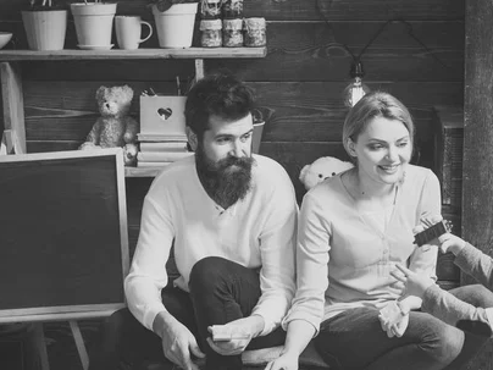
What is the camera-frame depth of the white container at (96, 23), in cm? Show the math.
Edge pixels: (93, 2), (93, 49)
Real size across the view ≈ 15.2 cm
Size in pixels = 49 - 2 = 47 px
Focal length ≈ 1080 px
Depth = focal length × real size / size in pixels = 1080 × 15.2 / 47 = 349.3 cm
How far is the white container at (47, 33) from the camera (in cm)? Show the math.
Edge pixels: (21, 17), (67, 17)
Real size across the view ≈ 14.7 cm
Size in pixels = 67 - 21 = 46 px
Depth = focal length × real size / size in pixels = 1080 × 14.7 / 46 = 345.1 cm
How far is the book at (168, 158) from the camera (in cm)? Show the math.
Edge pixels: (137, 155), (192, 155)
Real size across the view ≈ 17.8 cm
Size in pixels = 192 - 137 = 55 px
Depth = focal length × real size / size in pixels = 1080 × 17.8 / 55 = 349.5 cm
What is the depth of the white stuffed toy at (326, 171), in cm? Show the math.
Edge pixels: (304, 187), (351, 162)
Real size across the view ≈ 17.5 cm
Size in pixels = √((351 - 304)² + (187 - 162)²) = 53 px
Depth = focal length × real size / size in pixels = 1080 × 17.5 / 53 = 356.6 cm
